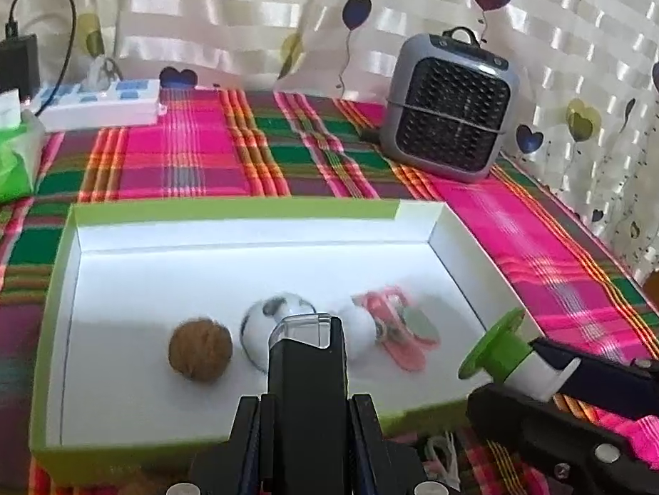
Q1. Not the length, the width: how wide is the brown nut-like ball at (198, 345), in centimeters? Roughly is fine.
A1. around 3 cm

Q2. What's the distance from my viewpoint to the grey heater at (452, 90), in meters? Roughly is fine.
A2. around 0.35 m

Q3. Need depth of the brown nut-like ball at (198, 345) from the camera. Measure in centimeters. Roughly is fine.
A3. around 19 cm

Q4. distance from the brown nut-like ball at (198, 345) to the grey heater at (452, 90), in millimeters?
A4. around 318 mm

